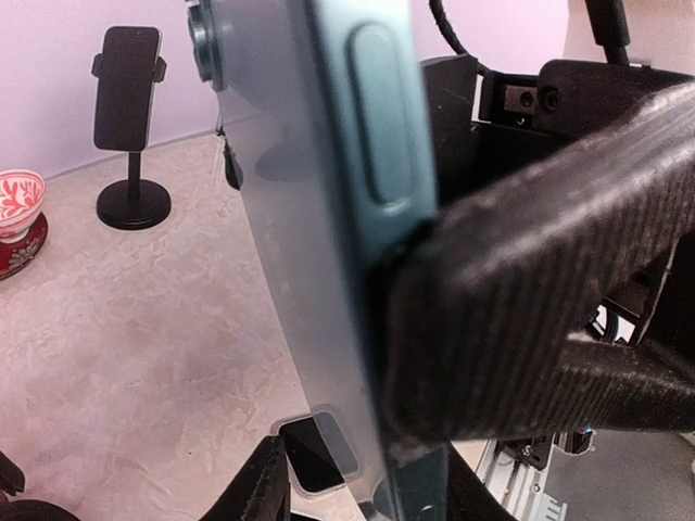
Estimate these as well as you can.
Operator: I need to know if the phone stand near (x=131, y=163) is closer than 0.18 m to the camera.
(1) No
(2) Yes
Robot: (1)
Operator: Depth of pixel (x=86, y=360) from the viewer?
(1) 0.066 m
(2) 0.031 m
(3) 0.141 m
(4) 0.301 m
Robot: (4)
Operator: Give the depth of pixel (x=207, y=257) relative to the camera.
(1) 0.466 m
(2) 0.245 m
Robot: (1)
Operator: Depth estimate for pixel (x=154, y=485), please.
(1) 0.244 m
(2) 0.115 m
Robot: (1)
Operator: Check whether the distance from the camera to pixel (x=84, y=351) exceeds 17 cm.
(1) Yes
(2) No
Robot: (1)
